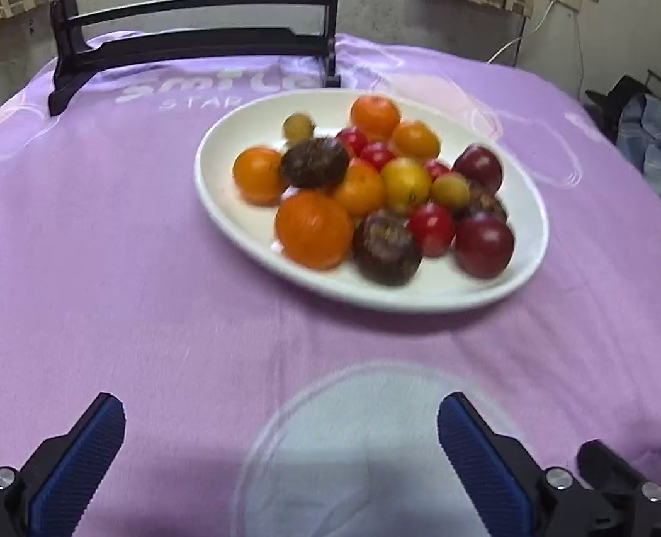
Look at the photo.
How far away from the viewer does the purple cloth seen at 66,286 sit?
Around 201 millimeters
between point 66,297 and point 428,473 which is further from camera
Point 66,297
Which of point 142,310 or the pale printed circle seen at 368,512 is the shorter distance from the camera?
The pale printed circle seen at 368,512
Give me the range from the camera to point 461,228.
Around 227 millimeters
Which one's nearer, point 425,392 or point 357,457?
Point 357,457
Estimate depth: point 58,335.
Around 178 millimeters
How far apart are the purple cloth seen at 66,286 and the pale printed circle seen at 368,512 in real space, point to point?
Around 215 millimeters
